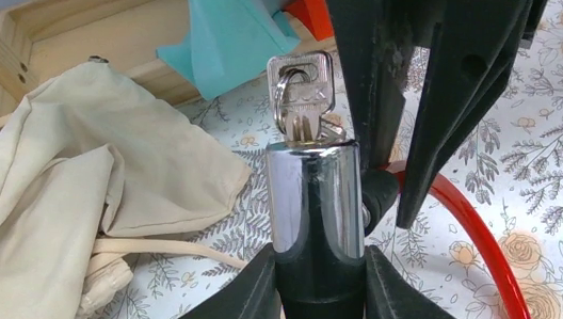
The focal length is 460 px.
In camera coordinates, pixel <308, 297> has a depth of 11.5 cm.
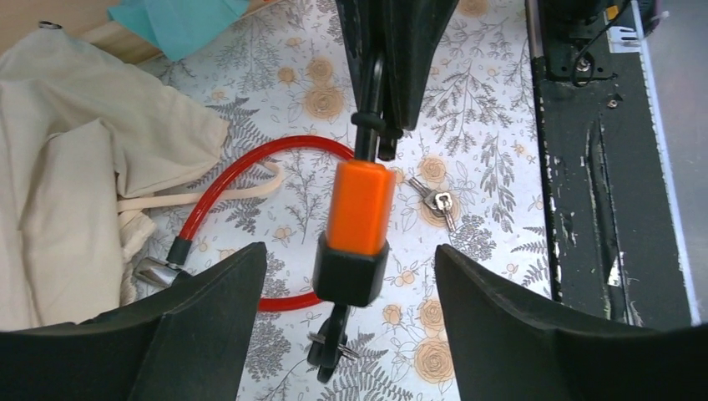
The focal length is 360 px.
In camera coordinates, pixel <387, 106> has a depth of 11.7 cm.
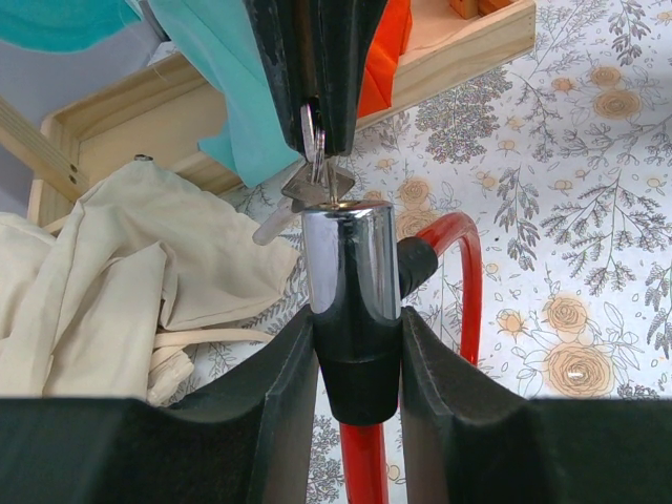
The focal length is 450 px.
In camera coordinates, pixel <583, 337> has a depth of 29.8 cm.
